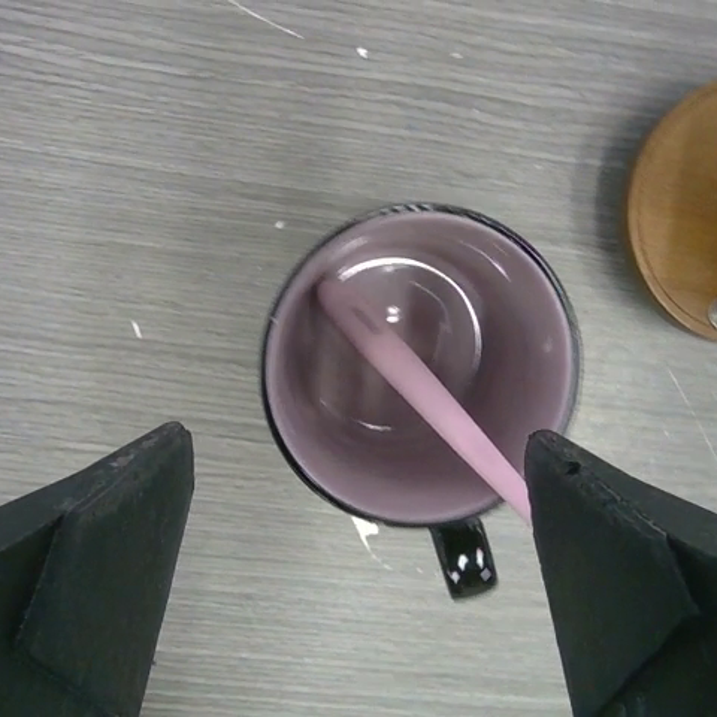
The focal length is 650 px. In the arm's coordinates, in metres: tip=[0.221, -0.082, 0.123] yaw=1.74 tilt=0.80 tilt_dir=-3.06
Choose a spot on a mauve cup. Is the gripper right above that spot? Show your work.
Mauve cup: at (435, 250)
Where the gripper would land: (341, 398)
Error right in the image ≈ 0.027 m
Error up in the image ≈ 0.048 m
Image right, in the arm's axes = (cos(yaw), sin(yaw)) = (cos(1.74), sin(1.74)) = (-0.168, 0.986)
Image up, in the arm's axes = (-sin(yaw), cos(yaw)) = (-0.986, -0.168)
Move = error right × image right + error up × image up = 0.027 × (-0.168, 0.986) + 0.048 × (-0.986, -0.168) = (-0.052, 0.019) m
Goal = tip + move = (0.221, -0.082) + (-0.052, 0.019) = (0.169, -0.063) m
Distance to move = √((-0.052)² + 0.019²) = 0.055 m
Lined up (within 0.02 m)? 0.055 ≥ 0.02, so no
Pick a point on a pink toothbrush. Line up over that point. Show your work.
Pink toothbrush: at (387, 351)
Where the gripper would land: (341, 398)
Error right in the image ≈ 0.012 m
Error up in the image ≈ 0.018 m
Image right, in the arm's axes = (cos(yaw), sin(yaw)) = (cos(1.74), sin(1.74)) = (-0.168, 0.986)
Image up, in the arm's axes = (-sin(yaw), cos(yaw)) = (-0.986, -0.168)
Move = error right × image right + error up × image up = 0.012 × (-0.168, 0.986) + 0.018 × (-0.986, -0.168) = (-0.020, 0.009) m
Goal = tip + move = (0.221, -0.082) + (-0.020, 0.009) = (0.201, -0.073) m
Distance to move = √((-0.020)² + 0.009²) = 0.022 m
Already lined up (within 0.02 m)? 0.022 ≥ 0.02, so no
